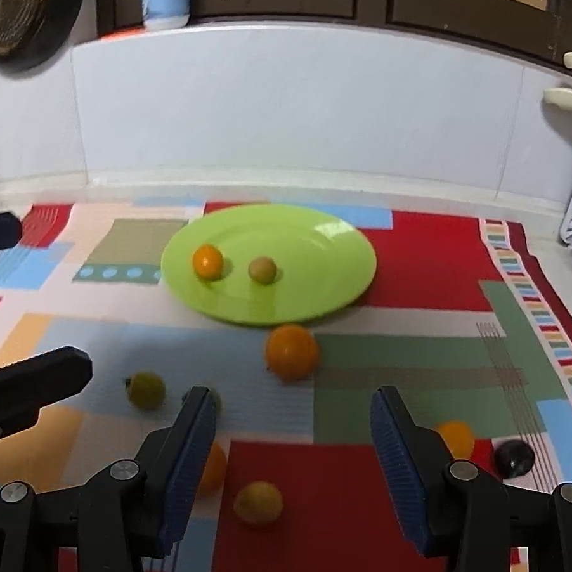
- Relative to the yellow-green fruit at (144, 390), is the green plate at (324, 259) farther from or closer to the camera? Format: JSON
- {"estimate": "farther"}
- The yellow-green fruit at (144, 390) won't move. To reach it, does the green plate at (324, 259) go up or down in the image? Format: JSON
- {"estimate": "down"}
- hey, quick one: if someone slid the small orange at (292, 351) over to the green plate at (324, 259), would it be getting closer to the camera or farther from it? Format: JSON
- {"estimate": "farther"}
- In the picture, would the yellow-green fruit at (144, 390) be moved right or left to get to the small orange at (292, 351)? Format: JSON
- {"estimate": "right"}
